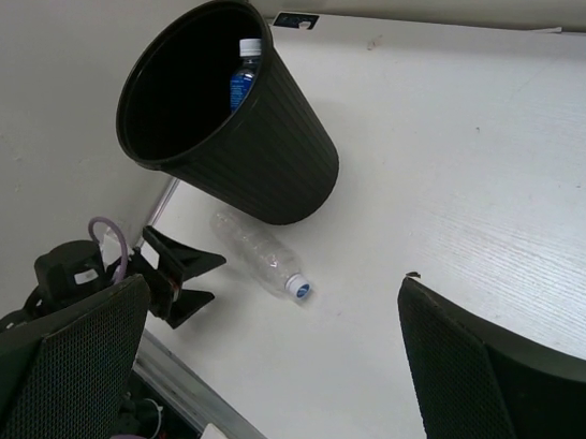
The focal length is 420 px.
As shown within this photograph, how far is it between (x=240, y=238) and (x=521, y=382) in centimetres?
67.3

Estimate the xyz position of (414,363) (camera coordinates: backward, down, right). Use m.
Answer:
(-0.128, 0.044, 0.038)

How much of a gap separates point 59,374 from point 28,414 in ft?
0.038

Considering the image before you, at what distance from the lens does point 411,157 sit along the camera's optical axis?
2.090 ft

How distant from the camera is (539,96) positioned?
57.9 cm

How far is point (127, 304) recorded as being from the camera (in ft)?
0.424

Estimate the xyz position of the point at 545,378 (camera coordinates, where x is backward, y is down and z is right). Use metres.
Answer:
(-0.063, 0.024, 0.039)

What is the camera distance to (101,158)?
81.6 centimetres

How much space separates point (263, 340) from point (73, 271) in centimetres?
29.3

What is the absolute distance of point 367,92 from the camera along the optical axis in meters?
0.724

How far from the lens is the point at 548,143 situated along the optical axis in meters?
0.548

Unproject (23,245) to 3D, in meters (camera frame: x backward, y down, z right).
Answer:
(-0.748, 0.047, -0.488)

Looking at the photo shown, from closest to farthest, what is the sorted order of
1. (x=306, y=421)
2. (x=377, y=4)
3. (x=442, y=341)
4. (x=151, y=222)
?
(x=442, y=341), (x=306, y=421), (x=377, y=4), (x=151, y=222)

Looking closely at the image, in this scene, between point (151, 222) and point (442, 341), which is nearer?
point (442, 341)

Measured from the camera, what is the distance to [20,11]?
2.109 feet

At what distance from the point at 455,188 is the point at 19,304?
0.789m

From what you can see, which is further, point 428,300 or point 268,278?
point 268,278

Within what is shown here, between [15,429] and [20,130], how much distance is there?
754 mm

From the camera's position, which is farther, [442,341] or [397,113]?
[397,113]

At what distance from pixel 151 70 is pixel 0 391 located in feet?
1.953

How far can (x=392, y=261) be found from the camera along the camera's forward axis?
0.590m

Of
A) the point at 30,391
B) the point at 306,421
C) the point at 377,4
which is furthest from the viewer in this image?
the point at 377,4

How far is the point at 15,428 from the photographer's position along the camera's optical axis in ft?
0.252
